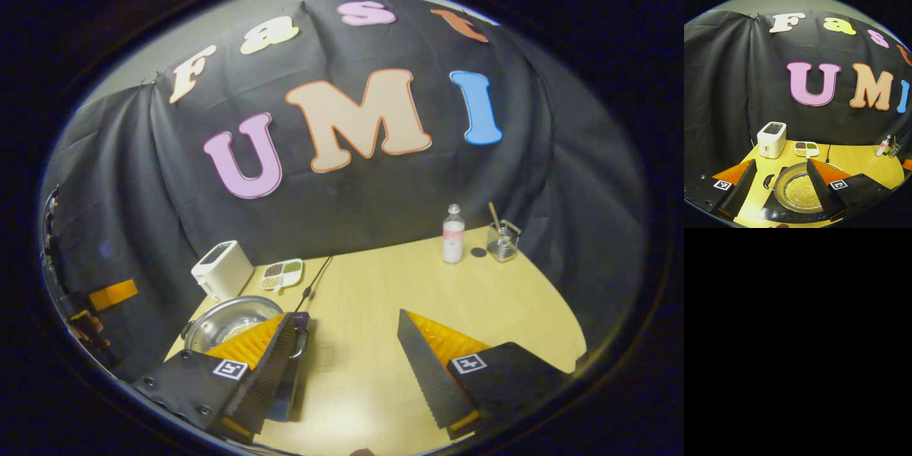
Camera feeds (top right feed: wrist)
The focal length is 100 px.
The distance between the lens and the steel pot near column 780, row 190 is 237mm.
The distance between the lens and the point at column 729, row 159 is 529mm.
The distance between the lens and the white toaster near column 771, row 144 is 459mm.
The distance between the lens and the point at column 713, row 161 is 393mm.
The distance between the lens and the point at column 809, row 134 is 683mm.
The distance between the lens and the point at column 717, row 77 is 402mm.
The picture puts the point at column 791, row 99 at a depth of 635mm.
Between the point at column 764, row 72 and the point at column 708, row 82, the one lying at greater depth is the point at column 764, row 72.
